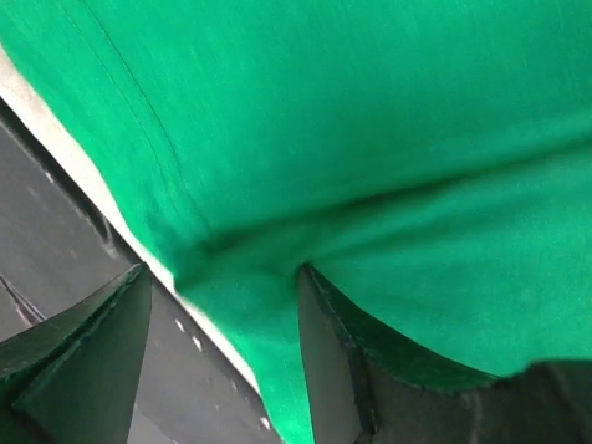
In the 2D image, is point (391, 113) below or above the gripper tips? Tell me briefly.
Point (391, 113) appears above the gripper tips in the 2D image.
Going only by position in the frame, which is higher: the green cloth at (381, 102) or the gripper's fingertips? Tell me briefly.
In the frame, the green cloth at (381, 102) appears higher than the gripper's fingertips.
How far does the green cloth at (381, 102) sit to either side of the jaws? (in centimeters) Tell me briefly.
3.8 cm to the right, more or less.
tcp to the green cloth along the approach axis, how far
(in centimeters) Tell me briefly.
Close to 1.0 cm.
